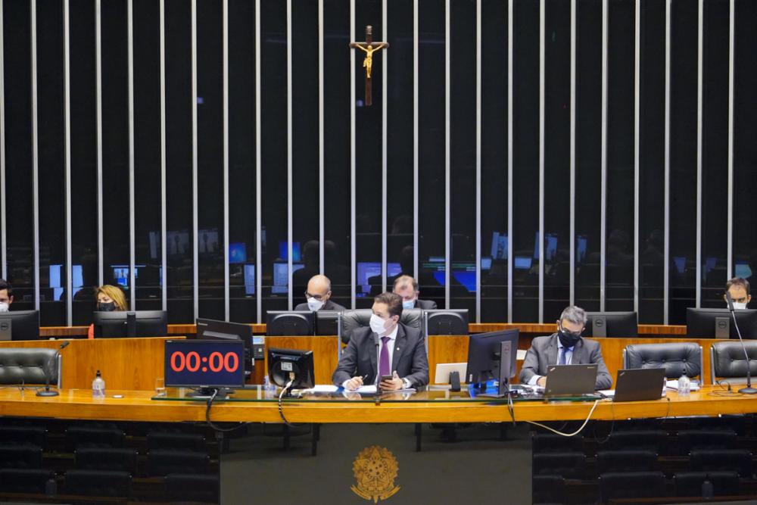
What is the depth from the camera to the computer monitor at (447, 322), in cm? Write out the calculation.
Opposite edges: (426, 322), (469, 322)
Actual size parallel to the image plane ≈ 32.7 cm
Apparent size = 469 - 426 = 43 px
Focal length ≈ 1850 px
Depth = focal length * actual size / apparent size = 1850 * 32.7 / 43 = 1406.9 cm
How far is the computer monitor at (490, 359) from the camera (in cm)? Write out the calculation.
Opposite edges: (491, 331), (491, 379)
Actual size parallel to the image plane ≈ 25.9 cm
Apparent size = 379 - 331 = 48 px
Depth = focal length * actual size / apparent size = 1850 * 25.9 / 48 = 998.2 cm
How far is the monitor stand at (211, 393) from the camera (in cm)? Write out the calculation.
Opposite edges: (188, 394), (232, 393)
Actual size parallel to the image plane ≈ 23.1 cm
Apparent size = sqrt((232 - 188)^2 + (394 - 393)^2) = 44 px
Depth = focal length * actual size / apparent size = 1850 * 23.1 / 44 = 971.2 cm
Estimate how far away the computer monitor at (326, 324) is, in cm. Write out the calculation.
Opposite edges: (314, 323), (339, 323)
Actual size parallel to the image plane ≈ 18.9 cm
Apparent size = 339 - 314 = 25 px
Depth = focal length * actual size / apparent size = 1850 * 18.9 / 25 = 1398.6 cm
